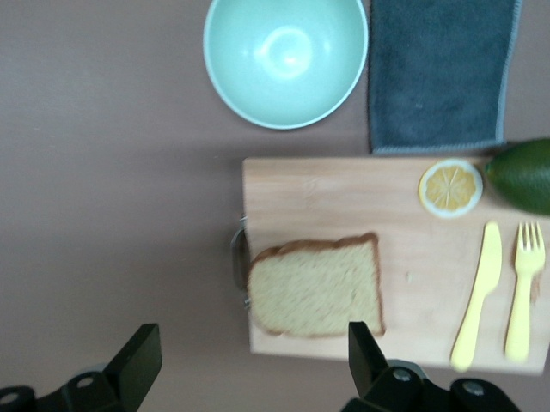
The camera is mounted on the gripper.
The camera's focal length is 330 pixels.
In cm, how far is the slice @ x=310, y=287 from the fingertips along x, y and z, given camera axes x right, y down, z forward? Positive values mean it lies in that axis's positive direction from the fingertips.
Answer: (4.7, 2.6, 19.1)
